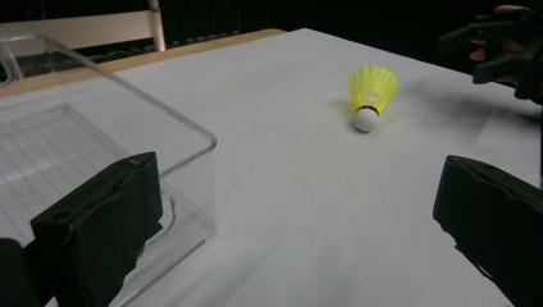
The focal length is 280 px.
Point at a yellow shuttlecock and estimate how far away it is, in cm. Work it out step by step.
Pixel: (374, 83)
Opposite edges: (349, 83), (386, 106)
Size in the image = sqrt((386 - 349)**2 + (106 - 83)**2) = 44 px
Actual size ~ 5.4 cm
Distance = focal length * actual size / size in the image = 280 * 5.4 / 44 = 34.4 cm
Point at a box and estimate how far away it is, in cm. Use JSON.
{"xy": [82, 120], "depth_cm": 29.4}
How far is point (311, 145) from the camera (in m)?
0.30
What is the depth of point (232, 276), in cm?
17.4
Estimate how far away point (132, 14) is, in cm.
143.3
